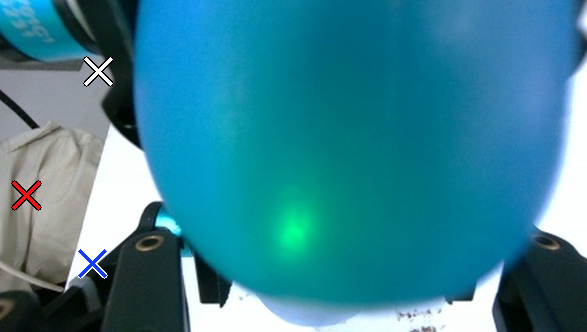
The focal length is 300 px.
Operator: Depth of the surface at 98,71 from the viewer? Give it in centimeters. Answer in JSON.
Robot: {"result_cm": 115.9}
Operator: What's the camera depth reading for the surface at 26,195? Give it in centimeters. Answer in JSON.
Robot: {"result_cm": 34.6}
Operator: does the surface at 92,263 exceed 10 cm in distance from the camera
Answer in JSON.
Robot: {"result": true}
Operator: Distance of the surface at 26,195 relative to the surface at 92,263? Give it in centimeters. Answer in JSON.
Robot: {"result_cm": 21.5}
